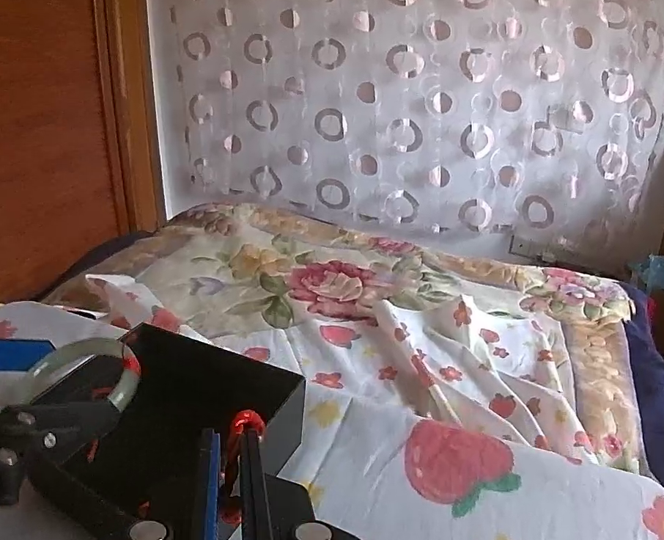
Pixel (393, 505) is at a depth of 9.2 inches.
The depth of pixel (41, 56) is 33.6 inches.
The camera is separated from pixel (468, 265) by 47.6 inches.
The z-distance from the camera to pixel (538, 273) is 46.2 inches.
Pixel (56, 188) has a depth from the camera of 39.0 inches.
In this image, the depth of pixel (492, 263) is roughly 48.0 inches.
